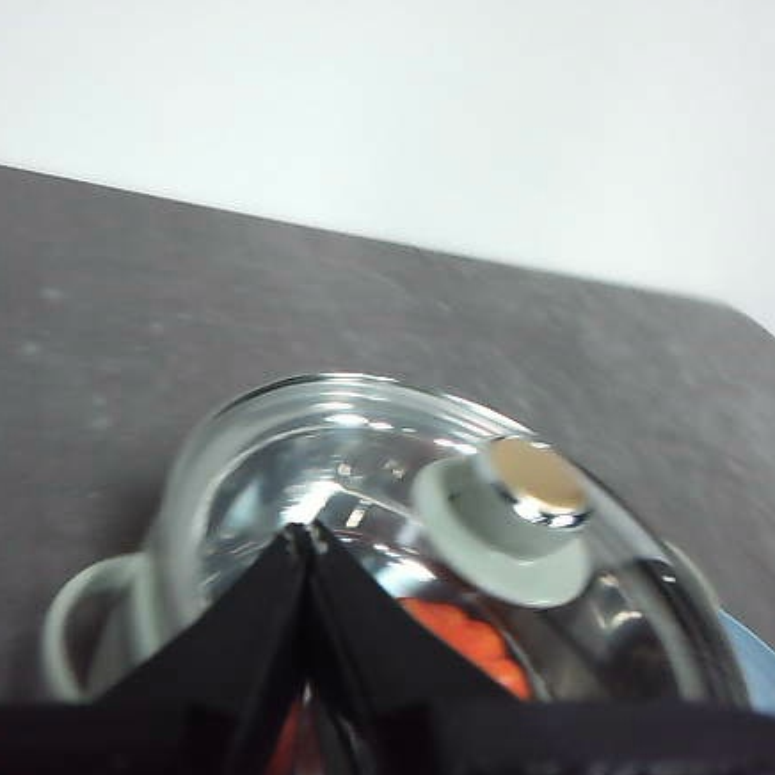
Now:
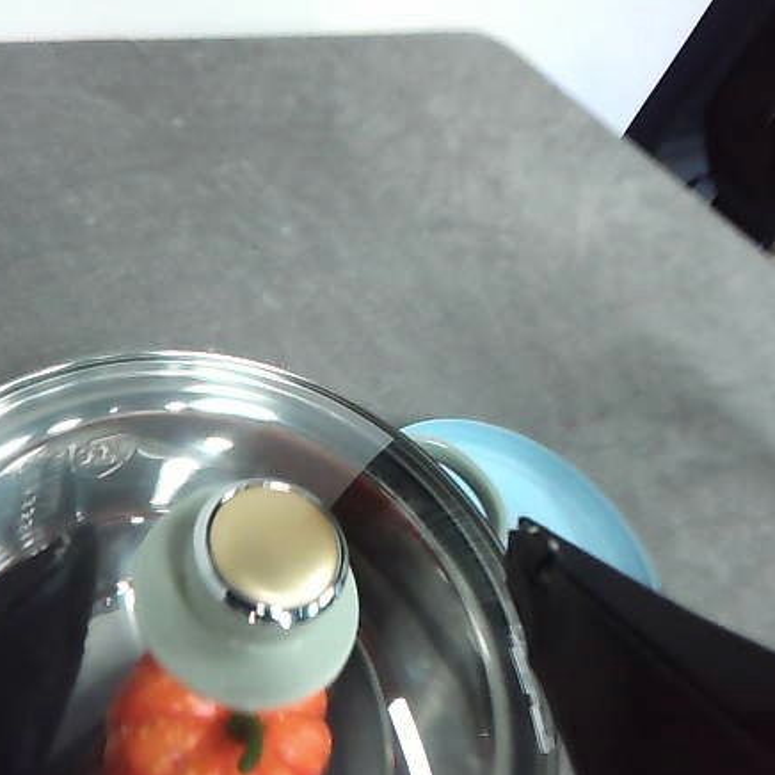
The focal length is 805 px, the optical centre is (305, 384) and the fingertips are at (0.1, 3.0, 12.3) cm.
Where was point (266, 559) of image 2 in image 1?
[530, 480]
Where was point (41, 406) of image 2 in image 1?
[332, 402]
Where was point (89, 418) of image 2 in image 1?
[371, 424]
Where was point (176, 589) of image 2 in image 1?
[448, 506]
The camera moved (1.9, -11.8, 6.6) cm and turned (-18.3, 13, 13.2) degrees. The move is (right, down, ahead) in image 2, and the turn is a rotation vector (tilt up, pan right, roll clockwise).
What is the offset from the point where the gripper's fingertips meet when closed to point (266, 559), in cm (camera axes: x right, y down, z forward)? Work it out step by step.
In image 1: (530, 480)
Lens distortion: small
With the camera's turn undone = (530, 480) rotated by (18.3, -13, -13.2) degrees = (330, 190)
Parallax in y = 190 − 559 = -369 px
Pixels from centre = 190 − 384 = -194 px
Depth = (focal length × move down − pixels from centre × move ahead) / parallax = (805 × (-11.8) − (-194) × 6.6) / (-369) = (-9499 − (-1280.4)) / (-369) = -8218.6 / (-369) = 22.3 cm
Right of the camera = (x − centre x) × depth / focal length = (266 − 305) × 22.3 / 805 = -1.1 cm
Down from the camera = (y − centre y) × depth / focal length = (559 − 384) × 22.3 / 805 = 4.8 cm
From the fingertips = (right, down, depth) − fingertips = (-1.1, 4.8, 22.3) − (0.1, 3.0, 12.3) = (-1.2, 1.8, 10.0) cm
Would the fingertips close on that exact spot? no
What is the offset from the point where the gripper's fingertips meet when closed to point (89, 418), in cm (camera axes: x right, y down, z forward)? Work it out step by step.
In image 1: (371, 424)
Lens distortion: small
With the camera's turn undone = (371, 424) rotated by (18.3, -13, -13.2) degrees = (163, 167)
Parallax in y = 167 − 418 = -251 px
Pixels from centre = 167 − 384 = -217 px
Depth = (focal length × move down − pixels from centre × move ahead) / parallax = (805 × (-11.8) − (-217) × 6.6) / (-251) = (-9499 − (-1432.2)) / (-251) = -8066.8 / (-251) = 32.1 cm
Right of the camera = (x − centre x) × depth / focal length = (89 − 305) × 32.1 / 805 = -8.6 cm
Down from the camera = (y − centre y) × depth / focal length = (418 − 384) × 32.1 / 805 = 1.4 cm
From the fingertips = (right, down, depth) − fingertips = (-8.6, 1.4, 32.1) − (0.1, 3.0, 12.3) = (-8.7, -1.6, 19.8) cm
Would the fingertips close on that exact spot? no
